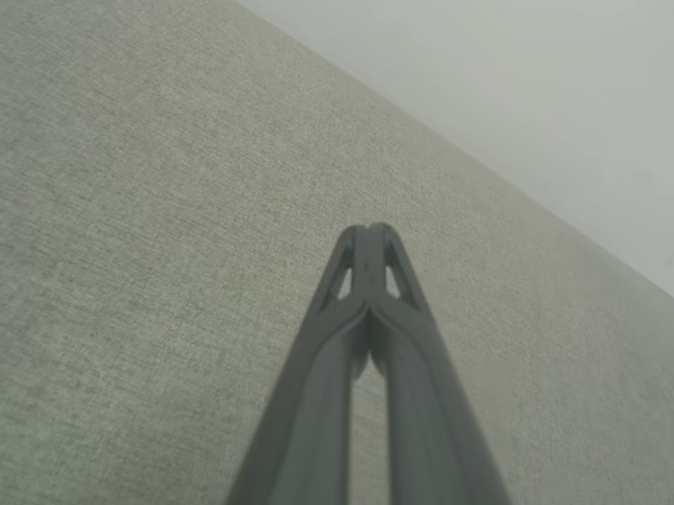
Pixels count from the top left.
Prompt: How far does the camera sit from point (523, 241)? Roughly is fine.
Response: about 16 in

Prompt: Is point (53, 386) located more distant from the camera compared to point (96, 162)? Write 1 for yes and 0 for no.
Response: 0

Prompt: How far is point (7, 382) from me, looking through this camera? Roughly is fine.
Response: about 6 in

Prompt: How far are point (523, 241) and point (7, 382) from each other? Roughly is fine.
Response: about 15 in

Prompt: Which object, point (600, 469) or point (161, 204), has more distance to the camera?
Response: point (600, 469)

